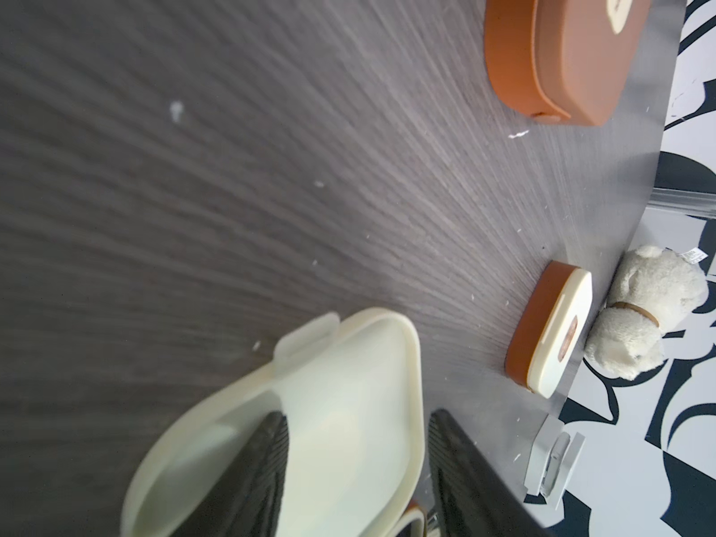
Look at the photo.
Does the surface at column 435, row 379 lie farther from the camera than the surface at column 280, row 415? Yes or no?
=> yes
Need to know the nearer one: the surface at column 470, row 351 or the surface at column 275, row 327.
=> the surface at column 275, row 327
Which lies at the greater depth: the surface at column 666, row 165 or the surface at column 440, row 263?
=> the surface at column 666, row 165
depth of the surface at column 397, row 89
I need it in m.
=> 0.091 meters
Can you estimate how far the surface at column 666, row 165 is from the surface at column 280, row 415 in m?
=> 0.862 meters
Quick check: how far is the surface at column 440, row 263 from the surface at column 435, row 379 in m?
=> 0.069 meters
In three-dimensional space, how far apart are the surface at column 470, row 351 and the surface at column 275, row 327 in m?
=> 0.150 meters
